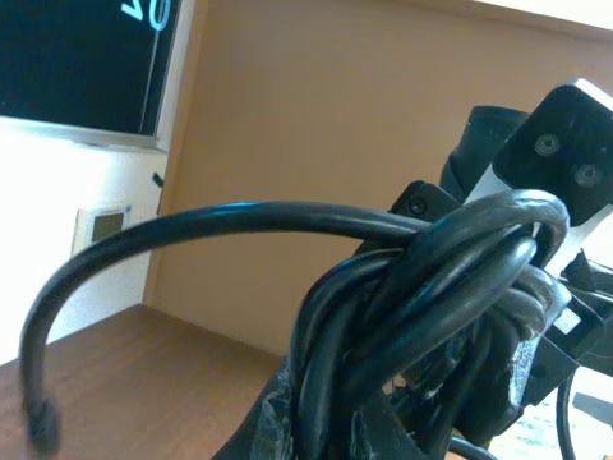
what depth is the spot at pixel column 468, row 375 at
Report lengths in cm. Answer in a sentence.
The spot at pixel column 468, row 375 sits 10.6 cm from the camera.
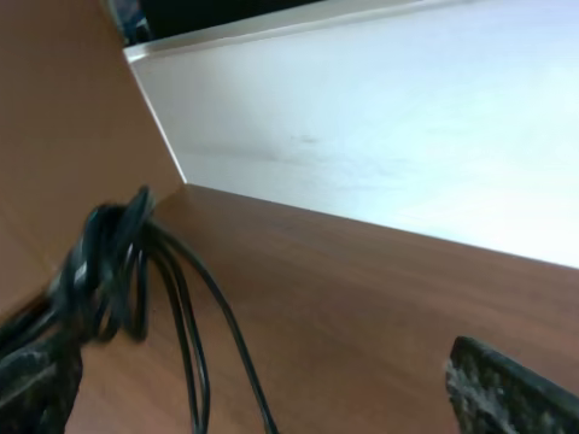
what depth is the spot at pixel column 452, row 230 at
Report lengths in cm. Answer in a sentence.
The spot at pixel column 452, row 230 sits 65.8 cm from the camera.
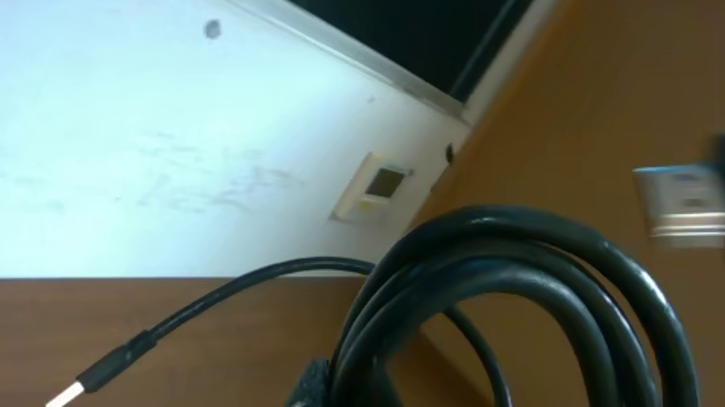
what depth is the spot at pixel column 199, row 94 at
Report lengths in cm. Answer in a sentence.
The spot at pixel column 199, row 94 sits 54.4 cm from the camera.
